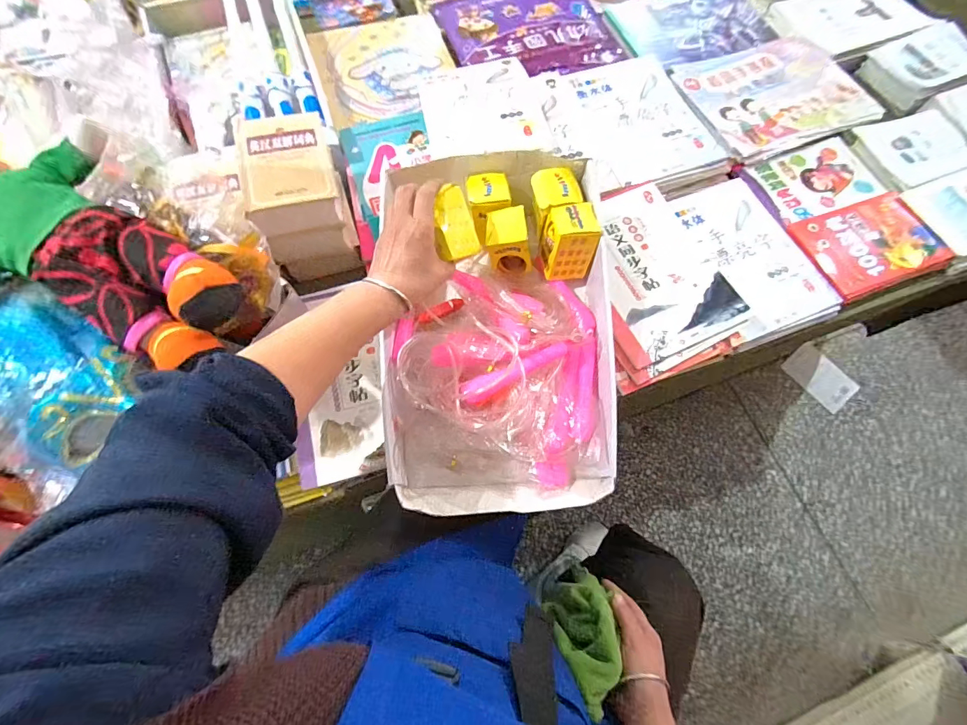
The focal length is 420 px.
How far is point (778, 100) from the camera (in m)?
0.755
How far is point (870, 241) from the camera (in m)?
0.643
